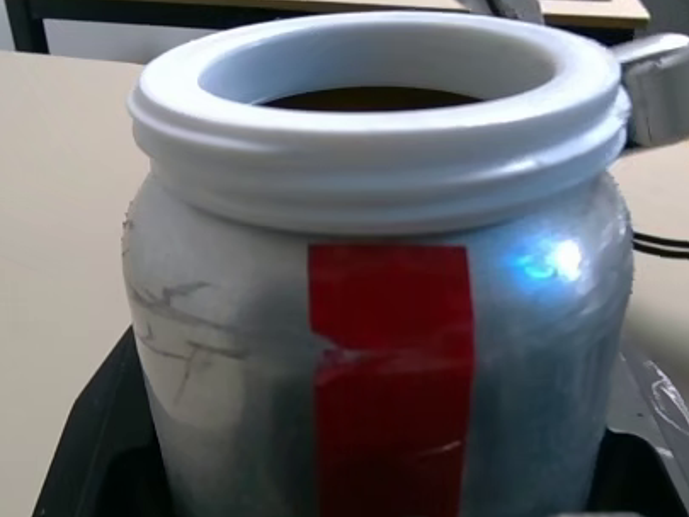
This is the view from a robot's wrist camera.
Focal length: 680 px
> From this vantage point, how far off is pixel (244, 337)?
6.3 cm
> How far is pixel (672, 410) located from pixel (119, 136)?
56.2 cm
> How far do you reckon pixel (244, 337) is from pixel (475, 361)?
2.2 cm
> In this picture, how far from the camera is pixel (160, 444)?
8.0 cm
